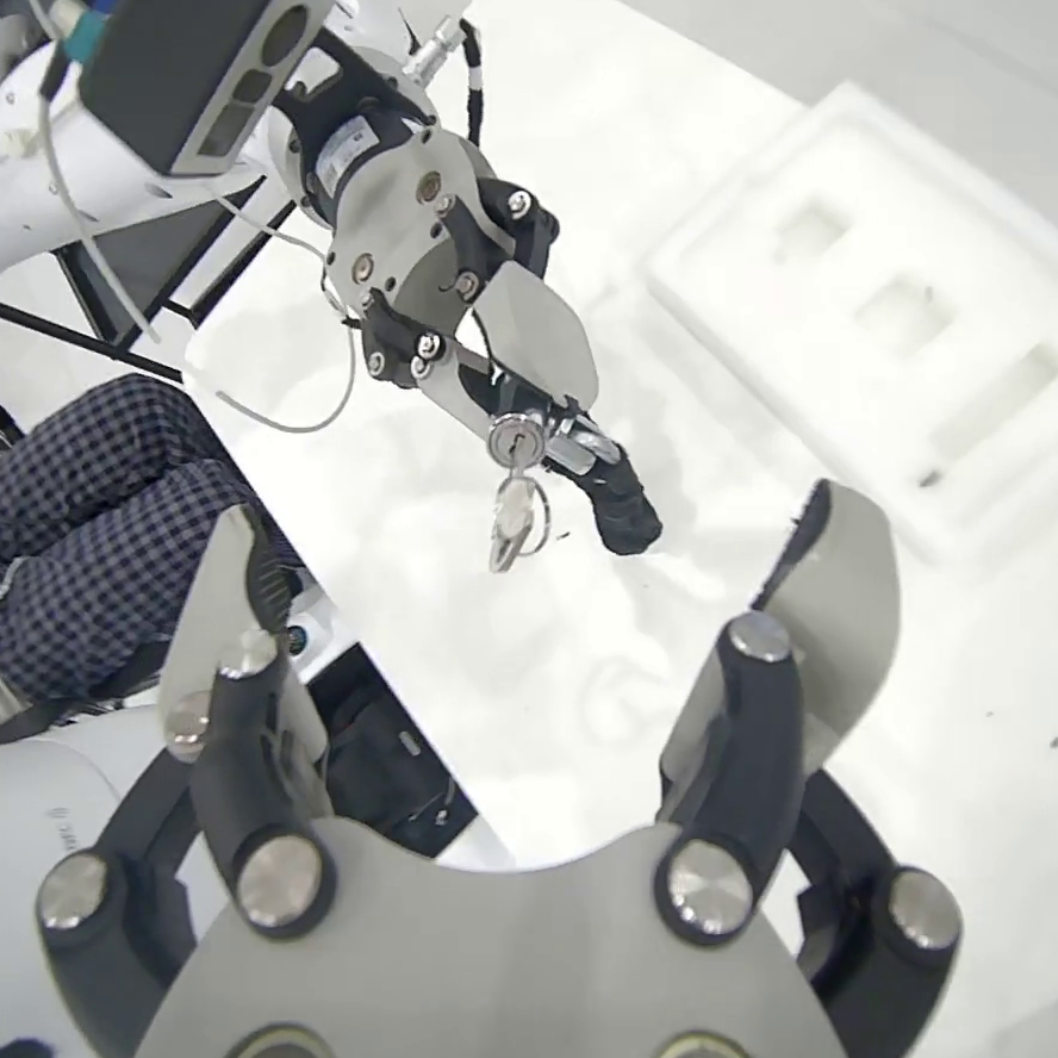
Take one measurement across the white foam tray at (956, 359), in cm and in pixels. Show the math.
Actual size: about 21.7 cm
Opposite edges: (807, 441), (1024, 205)
Size in the image = sqrt((1024 - 807)^2 + (441 - 205)^2) = 321 px
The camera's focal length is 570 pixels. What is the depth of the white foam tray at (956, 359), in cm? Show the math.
Depth = focal length * actual size / size in the image = 570 * 21.7 / 321 = 38.5 cm
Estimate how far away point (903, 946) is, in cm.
6.2
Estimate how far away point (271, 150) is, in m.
0.25
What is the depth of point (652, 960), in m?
0.05
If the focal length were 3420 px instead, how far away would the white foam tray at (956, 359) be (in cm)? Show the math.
Depth = focal length * actual size / size in the image = 3420 * 21.7 / 321 = 231.2 cm
